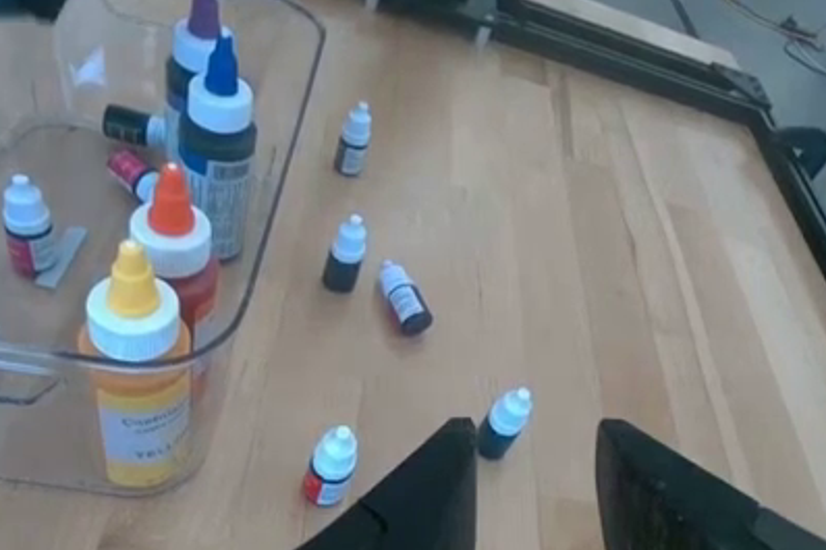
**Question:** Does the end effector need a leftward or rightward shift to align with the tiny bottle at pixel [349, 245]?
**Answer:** Left.

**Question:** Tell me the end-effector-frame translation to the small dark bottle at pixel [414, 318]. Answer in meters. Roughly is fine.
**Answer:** 0.04 m left; 0.06 m down; 0.25 m forward.

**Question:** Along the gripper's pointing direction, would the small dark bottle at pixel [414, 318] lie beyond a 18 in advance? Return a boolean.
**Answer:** False

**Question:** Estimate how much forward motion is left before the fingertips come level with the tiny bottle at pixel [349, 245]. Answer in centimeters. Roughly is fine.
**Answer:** 26 cm.

